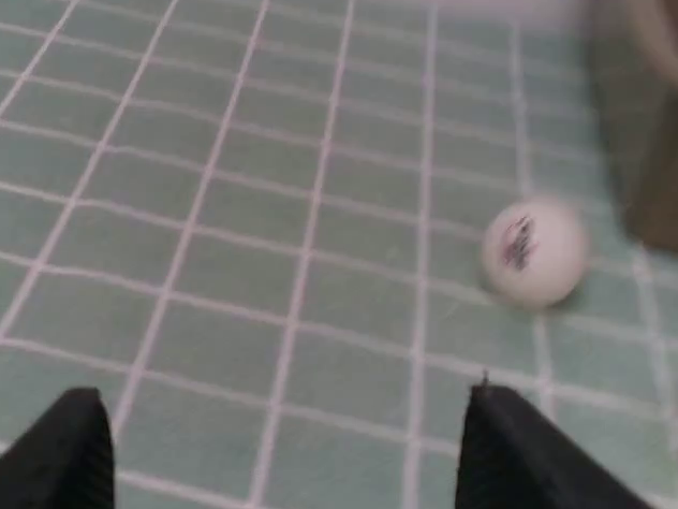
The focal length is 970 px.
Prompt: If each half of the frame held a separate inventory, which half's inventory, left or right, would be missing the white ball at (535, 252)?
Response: left

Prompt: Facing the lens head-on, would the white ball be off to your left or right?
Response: left

